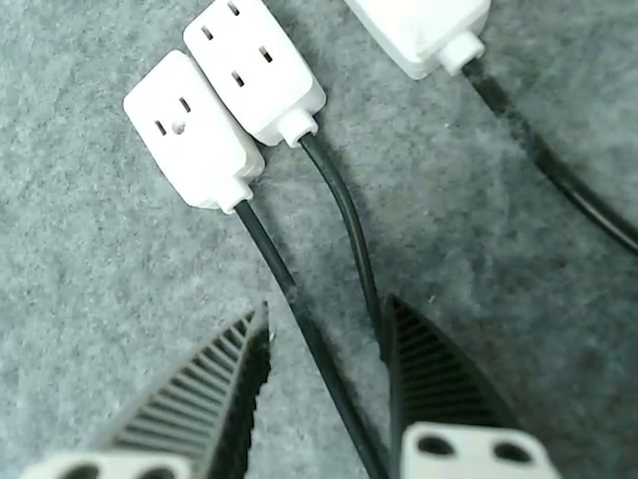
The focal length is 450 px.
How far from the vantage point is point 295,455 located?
14.3cm

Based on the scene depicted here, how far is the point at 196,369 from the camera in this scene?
0.099m

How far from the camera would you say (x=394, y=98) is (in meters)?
0.147

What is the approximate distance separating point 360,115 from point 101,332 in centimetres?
12.7

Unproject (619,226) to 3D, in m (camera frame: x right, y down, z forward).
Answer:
(0.080, -0.004, 0.120)

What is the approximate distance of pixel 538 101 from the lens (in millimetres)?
132

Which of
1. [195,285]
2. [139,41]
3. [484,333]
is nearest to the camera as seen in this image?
[484,333]

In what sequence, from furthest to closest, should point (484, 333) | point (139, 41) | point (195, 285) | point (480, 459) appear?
1. point (139, 41)
2. point (195, 285)
3. point (484, 333)
4. point (480, 459)

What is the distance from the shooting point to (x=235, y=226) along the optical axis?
0.160m

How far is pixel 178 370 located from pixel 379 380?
0.064m

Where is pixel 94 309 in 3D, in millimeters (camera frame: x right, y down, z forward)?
(-87, 27, 177)

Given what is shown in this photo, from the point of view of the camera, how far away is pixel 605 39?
5.04 inches

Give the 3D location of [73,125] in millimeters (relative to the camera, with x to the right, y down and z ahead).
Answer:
(-103, -49, 191)

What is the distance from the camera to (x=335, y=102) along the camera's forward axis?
0.154 m

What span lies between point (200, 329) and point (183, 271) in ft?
0.073

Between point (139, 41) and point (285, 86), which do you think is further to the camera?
point (139, 41)

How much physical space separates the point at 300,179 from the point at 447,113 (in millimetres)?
52

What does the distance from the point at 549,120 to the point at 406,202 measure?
4.6 cm

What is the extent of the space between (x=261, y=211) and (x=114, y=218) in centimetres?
6.4

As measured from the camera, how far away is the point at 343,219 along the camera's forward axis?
14.3cm

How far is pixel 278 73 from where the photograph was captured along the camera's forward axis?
0.469 ft

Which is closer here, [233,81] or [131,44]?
[233,81]

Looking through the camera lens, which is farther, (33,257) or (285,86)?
(33,257)
